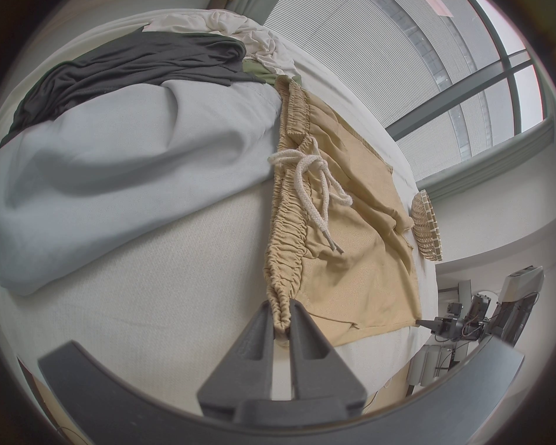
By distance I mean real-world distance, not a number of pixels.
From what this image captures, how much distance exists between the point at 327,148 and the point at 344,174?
41 millimetres

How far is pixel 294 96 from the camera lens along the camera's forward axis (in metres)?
0.163

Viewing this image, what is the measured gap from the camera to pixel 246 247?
0.122m

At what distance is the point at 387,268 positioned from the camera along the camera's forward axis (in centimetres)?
24.3

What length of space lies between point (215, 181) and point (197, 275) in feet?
0.238

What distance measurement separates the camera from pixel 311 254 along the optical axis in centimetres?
11.6

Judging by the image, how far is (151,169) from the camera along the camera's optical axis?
7.6 cm

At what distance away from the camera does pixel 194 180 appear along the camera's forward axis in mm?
100

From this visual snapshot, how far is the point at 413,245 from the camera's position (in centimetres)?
37.9

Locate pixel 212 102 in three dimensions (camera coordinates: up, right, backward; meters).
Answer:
(0.100, -0.054, -0.099)

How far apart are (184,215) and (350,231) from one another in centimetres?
17.7

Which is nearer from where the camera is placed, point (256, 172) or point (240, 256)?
point (240, 256)

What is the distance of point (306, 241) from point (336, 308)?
9.4 centimetres

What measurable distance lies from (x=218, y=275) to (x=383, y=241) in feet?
0.907

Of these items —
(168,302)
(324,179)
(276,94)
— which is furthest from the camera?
(276,94)

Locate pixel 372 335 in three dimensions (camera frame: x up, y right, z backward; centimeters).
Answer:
(-17.1, 14.3, -17.3)

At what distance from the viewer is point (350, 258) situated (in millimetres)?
158

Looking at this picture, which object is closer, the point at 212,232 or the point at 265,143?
the point at 212,232

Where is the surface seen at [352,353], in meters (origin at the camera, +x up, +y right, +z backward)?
(-0.172, 0.098, -0.148)

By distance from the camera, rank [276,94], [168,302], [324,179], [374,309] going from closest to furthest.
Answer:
[168,302] → [324,179] → [276,94] → [374,309]

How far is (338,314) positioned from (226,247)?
13.6 centimetres

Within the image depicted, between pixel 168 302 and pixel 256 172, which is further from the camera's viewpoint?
pixel 256 172

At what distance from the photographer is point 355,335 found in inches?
6.08
